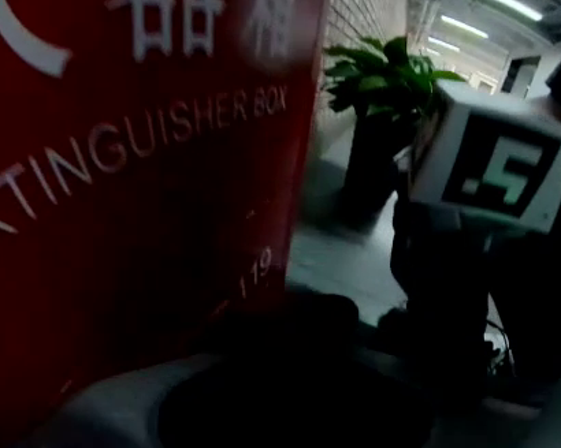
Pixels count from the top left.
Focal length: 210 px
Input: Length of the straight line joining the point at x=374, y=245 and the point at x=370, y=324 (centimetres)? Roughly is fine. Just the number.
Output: 27
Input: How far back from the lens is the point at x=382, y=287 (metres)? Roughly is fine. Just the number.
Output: 0.50
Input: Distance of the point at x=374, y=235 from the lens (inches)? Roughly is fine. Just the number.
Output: 25
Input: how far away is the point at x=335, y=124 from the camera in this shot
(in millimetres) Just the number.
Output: 1158
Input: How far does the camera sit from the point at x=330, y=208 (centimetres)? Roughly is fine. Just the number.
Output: 74
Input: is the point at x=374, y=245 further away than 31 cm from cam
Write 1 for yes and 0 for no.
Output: 1
